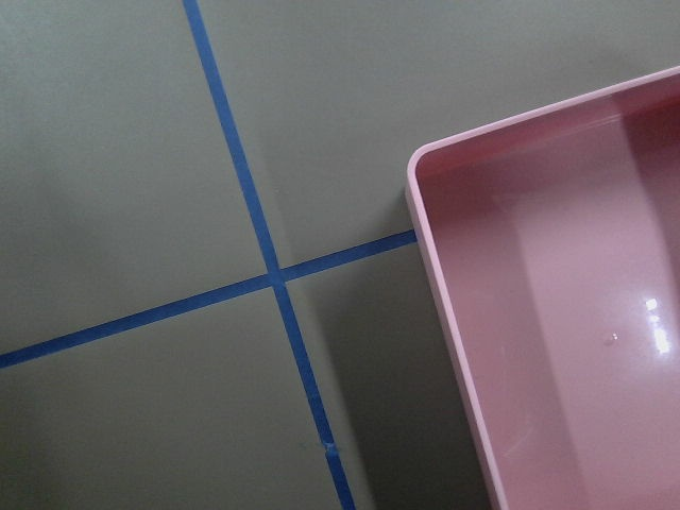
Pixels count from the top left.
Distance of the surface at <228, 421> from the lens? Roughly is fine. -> approximately 0.37 metres
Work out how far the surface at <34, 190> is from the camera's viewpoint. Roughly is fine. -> approximately 0.36 metres
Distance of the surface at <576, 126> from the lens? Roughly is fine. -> approximately 0.34 metres
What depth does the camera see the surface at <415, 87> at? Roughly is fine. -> approximately 0.35 metres
